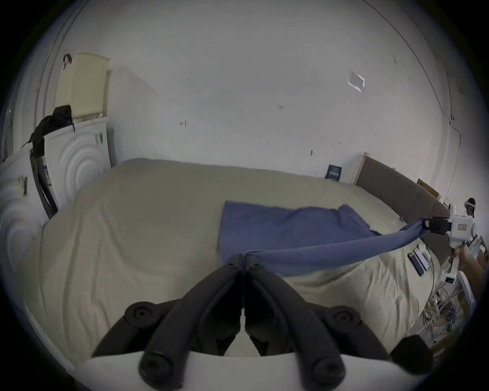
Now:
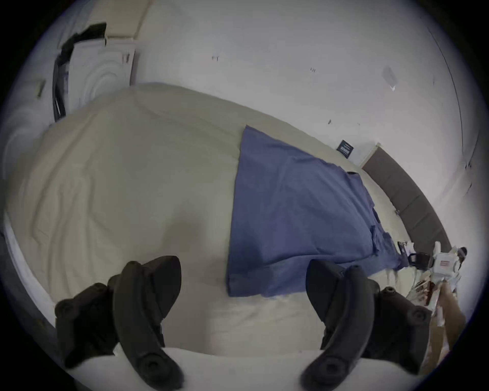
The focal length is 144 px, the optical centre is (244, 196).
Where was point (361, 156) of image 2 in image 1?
[351, 172]
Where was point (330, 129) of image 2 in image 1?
[314, 159]
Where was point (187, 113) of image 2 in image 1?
[163, 209]
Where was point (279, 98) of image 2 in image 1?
[254, 147]
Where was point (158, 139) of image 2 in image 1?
[140, 259]
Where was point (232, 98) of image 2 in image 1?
[209, 160]
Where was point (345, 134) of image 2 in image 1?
[330, 158]
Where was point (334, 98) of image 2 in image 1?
[308, 127]
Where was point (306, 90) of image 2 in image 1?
[278, 130]
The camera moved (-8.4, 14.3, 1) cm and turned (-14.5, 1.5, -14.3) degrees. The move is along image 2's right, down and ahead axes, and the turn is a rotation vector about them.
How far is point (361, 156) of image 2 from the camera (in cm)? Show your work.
In image 1: (351, 172)
Lens distortion: too large to triangulate
Depth ≈ 112.1 cm
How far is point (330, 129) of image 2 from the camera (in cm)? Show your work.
In image 1: (314, 159)
Lens distortion: too large to triangulate
Depth ≈ 98.9 cm
